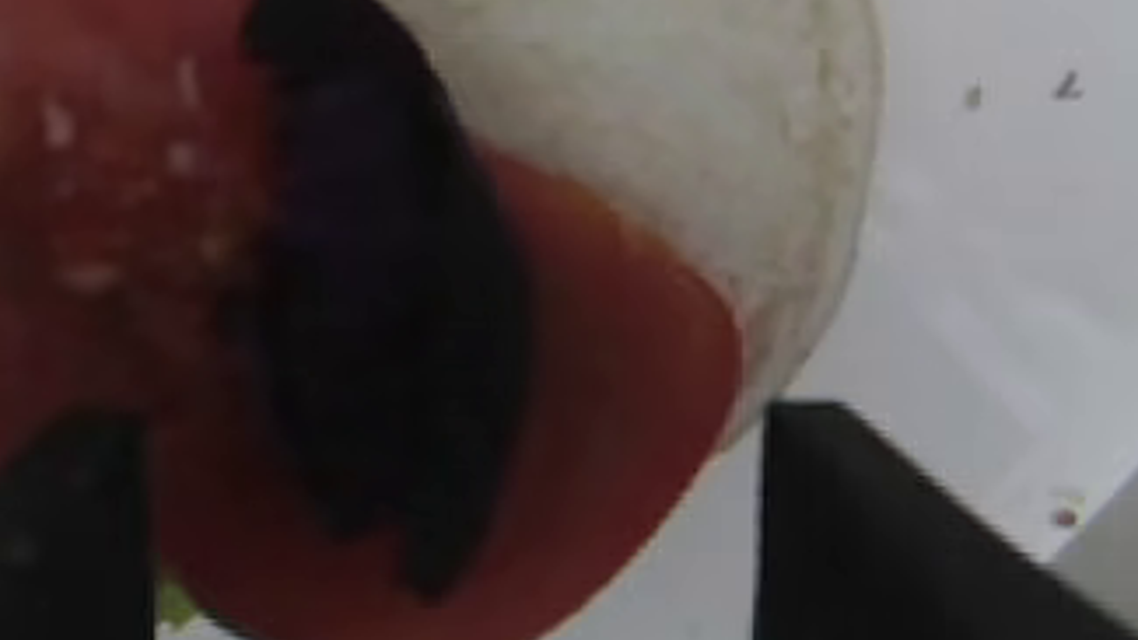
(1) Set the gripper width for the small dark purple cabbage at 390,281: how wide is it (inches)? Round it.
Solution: 1 in
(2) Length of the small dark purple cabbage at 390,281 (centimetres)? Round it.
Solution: 5 cm
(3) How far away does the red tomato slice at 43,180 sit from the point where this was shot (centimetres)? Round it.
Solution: 14 cm
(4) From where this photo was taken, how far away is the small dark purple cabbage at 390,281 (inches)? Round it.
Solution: 5 in
